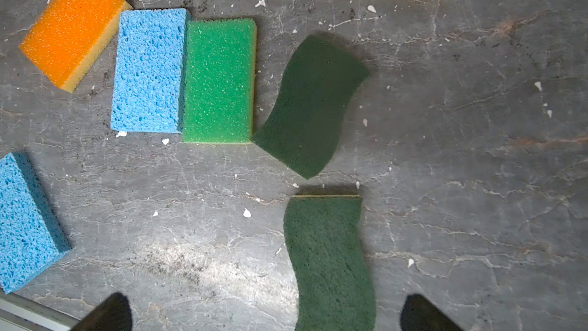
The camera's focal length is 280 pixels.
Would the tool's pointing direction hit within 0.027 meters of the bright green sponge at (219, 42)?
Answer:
no
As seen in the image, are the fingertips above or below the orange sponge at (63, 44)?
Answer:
In the image, the fingertips are below the orange sponge at (63, 44).
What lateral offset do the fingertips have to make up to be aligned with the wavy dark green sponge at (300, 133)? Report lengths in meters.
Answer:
0.032 meters right, approximately.
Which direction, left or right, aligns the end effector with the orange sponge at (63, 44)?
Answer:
Left, no doubt.
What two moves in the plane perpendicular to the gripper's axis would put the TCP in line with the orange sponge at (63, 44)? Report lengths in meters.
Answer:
You'd move 0.217 meters left and 0.042 meters up.
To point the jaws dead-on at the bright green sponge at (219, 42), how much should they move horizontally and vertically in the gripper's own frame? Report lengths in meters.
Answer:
Move 0.044 meters left and 0.047 meters up.
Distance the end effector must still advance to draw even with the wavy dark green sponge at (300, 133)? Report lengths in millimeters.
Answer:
About 172 millimeters, forward only.
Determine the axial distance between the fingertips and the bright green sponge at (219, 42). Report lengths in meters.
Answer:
Approx. 0.228 meters.
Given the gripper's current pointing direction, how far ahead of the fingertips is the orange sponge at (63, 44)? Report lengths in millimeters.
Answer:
Something like 258 millimeters.
